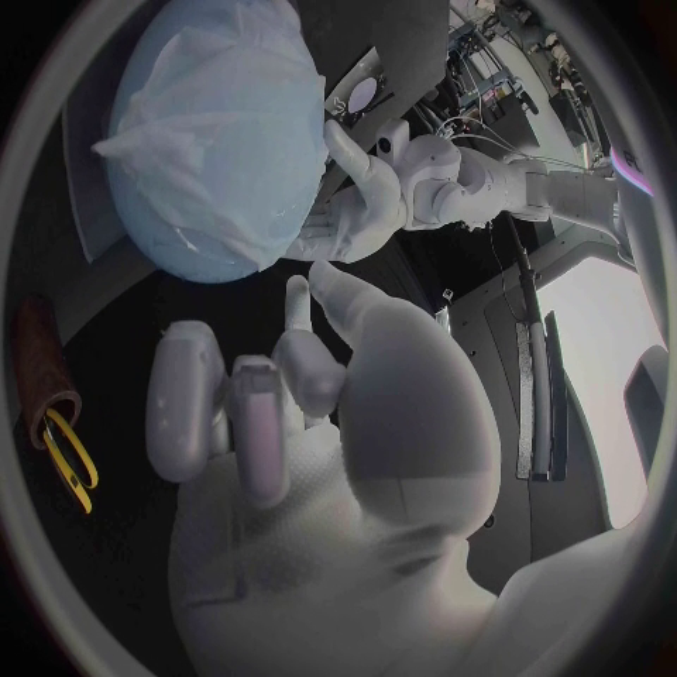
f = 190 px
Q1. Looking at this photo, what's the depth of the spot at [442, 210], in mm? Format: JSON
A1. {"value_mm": 204}

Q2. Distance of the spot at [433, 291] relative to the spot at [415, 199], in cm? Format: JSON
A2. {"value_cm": 280.9}

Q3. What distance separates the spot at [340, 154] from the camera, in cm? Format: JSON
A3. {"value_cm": 14.1}

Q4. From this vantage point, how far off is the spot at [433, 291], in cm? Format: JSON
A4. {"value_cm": 261.6}

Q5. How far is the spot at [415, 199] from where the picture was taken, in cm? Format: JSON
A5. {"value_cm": 21.8}

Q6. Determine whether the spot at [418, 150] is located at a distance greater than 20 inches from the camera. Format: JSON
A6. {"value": false}

